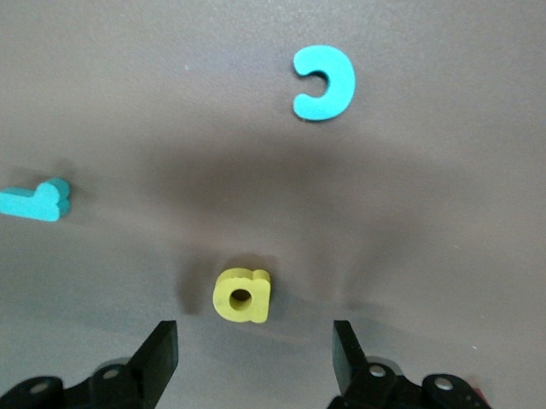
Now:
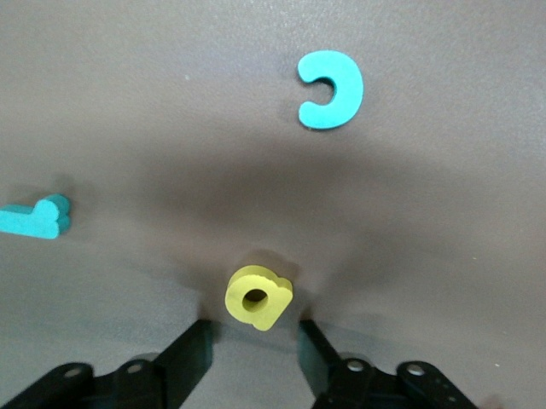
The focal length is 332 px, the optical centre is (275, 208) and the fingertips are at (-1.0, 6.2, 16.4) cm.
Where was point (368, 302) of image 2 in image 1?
[359, 293]
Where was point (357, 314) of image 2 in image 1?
[349, 305]
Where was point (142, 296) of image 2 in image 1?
[137, 284]
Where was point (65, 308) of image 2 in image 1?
[62, 292]
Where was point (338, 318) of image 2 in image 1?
[330, 308]
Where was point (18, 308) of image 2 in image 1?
[18, 288]
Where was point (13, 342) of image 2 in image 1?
[12, 320]
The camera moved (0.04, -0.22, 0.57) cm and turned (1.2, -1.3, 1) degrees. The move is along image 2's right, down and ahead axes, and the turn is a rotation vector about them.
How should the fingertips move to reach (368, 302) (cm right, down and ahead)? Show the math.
Match in image 1: (359, 293)
Lens distortion: small
With the camera's turn undone = (359, 293) rotated by (-1.2, 1.3, -1) degrees = (369, 299)
Parallax in y = 299 - 302 = -3 px, too small to triangulate
Depth by eye ≈ 14.5 cm
Right of the camera = (x - centre x) × depth / focal length = (368 - 275) × 14.5 / 332 = 4.1 cm
Down from the camera = (y - centre y) × depth / focal length = (302 - 208) × 14.5 / 332 = 4.1 cm
From the fingertips = (right, down, depth) - fingertips = (4.1, 4.1, 14.5) - (-1.0, 6.2, 16.4) = (5.1, -2.1, -1.9) cm
Between the fingers? no
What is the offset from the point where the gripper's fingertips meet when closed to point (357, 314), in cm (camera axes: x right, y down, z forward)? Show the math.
Match in image 1: (349, 305)
Lens distortion: small
With the camera's turn undone = (349, 305) rotated by (-1.2, 1.3, -1) degrees = (359, 312)
Parallax in x = 359 - 357 = 2 px, too small to triangulate
Depth by eye ≈ 14.7 cm
Right of the camera = (x - centre x) × depth / focal length = (357 - 275) × 14.7 / 332 = 3.6 cm
Down from the camera = (y - centre y) × depth / focal length = (314 - 208) × 14.7 / 332 = 4.7 cm
From the fingertips = (right, down, depth) - fingertips = (3.6, 4.7, 14.7) - (-1.0, 6.2, 16.4) = (4.6, -1.5, -1.7) cm
Between the fingers? maybe
